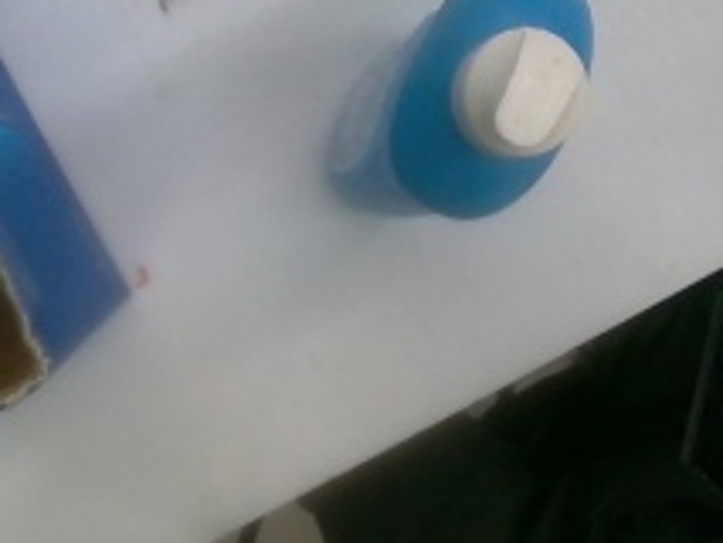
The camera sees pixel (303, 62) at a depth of 372 millimeters.
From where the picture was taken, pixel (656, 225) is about 414 millimeters away.
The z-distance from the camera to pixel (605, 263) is 412 millimeters.
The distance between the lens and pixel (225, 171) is 372 millimeters.
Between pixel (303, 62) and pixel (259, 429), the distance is 192 millimeters.
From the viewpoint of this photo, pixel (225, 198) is 373 millimeters away.
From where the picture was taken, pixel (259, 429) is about 391 millimeters away.
